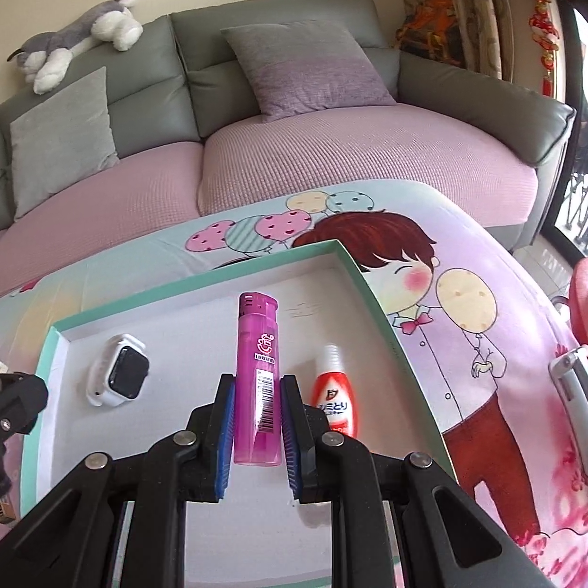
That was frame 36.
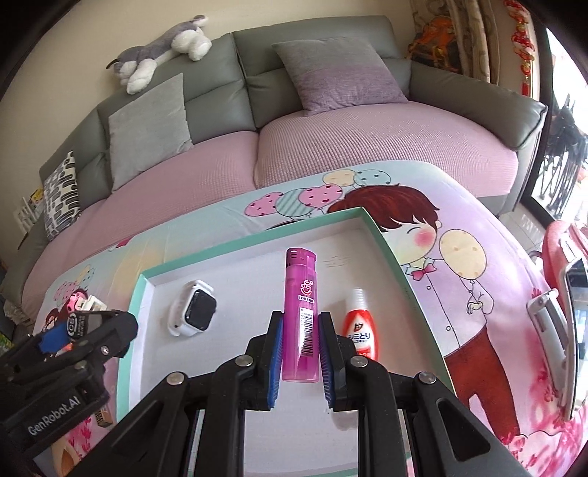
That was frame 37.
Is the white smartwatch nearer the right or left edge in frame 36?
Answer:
Left
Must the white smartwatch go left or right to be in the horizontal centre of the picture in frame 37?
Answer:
Right
